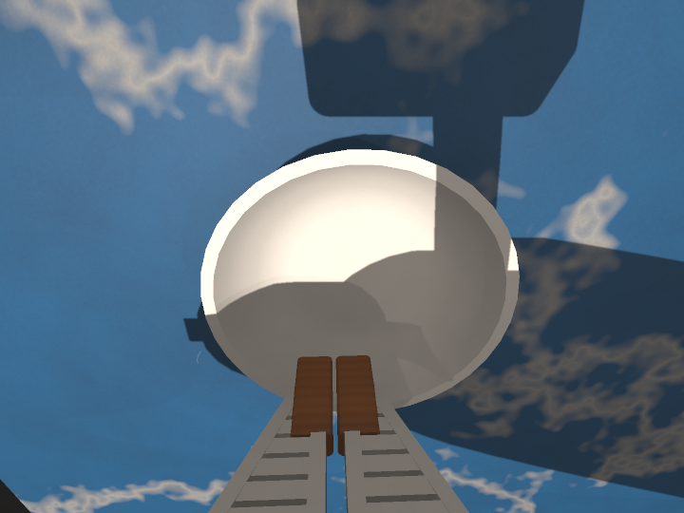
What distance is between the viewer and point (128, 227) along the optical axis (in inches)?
3.89

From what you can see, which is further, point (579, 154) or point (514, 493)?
point (514, 493)

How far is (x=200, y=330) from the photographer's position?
0.117 metres

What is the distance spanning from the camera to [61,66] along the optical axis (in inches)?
3.14

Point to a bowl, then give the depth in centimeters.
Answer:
(361, 274), 10.1 centimeters

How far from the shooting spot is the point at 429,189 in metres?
0.079

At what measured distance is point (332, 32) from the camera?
0.251 ft

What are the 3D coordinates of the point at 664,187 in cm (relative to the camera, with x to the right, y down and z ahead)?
(8.6, -1.8, 9.3)

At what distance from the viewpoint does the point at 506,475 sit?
0.156 m

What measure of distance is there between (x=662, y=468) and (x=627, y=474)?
0.014 metres

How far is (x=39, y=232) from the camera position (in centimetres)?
10.0

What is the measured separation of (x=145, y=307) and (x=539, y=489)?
0.186 m

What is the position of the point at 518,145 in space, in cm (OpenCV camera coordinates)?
(4.4, -2.8, 8.8)

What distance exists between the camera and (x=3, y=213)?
0.318 ft

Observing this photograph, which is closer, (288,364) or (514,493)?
(288,364)

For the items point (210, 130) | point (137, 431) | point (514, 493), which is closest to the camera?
point (210, 130)

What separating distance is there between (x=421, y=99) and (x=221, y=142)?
0.050 meters

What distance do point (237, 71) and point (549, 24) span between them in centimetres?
7.0
